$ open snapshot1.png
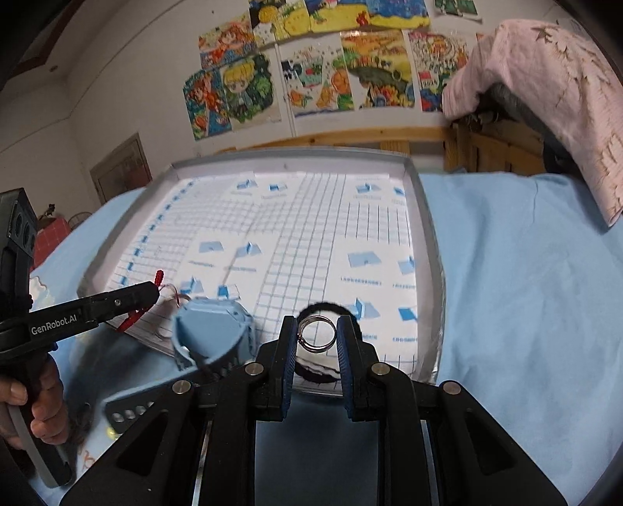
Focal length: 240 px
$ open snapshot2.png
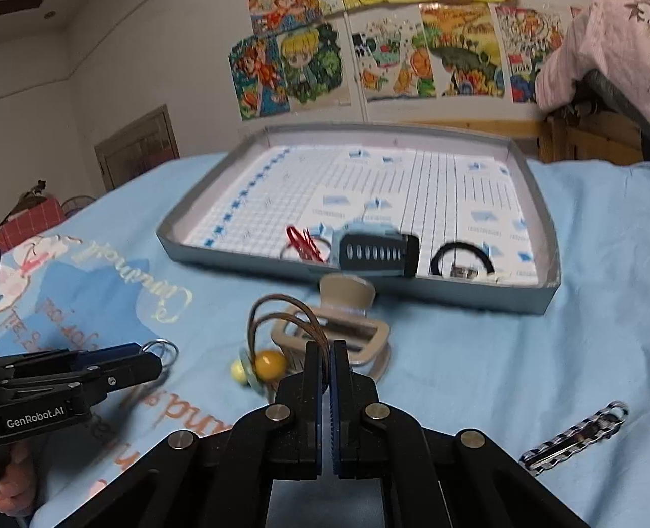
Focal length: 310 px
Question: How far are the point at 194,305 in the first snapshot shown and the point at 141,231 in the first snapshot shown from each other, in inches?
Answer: My estimate is 8.1 in.

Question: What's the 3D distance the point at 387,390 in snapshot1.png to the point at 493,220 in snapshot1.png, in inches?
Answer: I get 8.3 in.

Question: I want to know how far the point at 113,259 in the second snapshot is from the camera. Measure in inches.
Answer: Approximately 10.9 in.

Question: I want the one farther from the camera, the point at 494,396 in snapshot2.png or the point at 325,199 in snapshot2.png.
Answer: My answer is the point at 325,199 in snapshot2.png.

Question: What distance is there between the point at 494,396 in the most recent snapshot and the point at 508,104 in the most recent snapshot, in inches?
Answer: Somewhere around 43.5 in.

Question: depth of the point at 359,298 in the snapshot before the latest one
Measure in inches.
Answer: Around 6.8 in.

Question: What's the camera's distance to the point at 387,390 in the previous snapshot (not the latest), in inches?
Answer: Roughly 2.6 in from the viewpoint.

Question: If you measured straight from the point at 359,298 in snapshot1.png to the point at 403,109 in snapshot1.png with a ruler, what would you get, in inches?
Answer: approx 37.4 in

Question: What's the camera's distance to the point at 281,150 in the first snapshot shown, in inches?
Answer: Somewhere near 11.2 in.

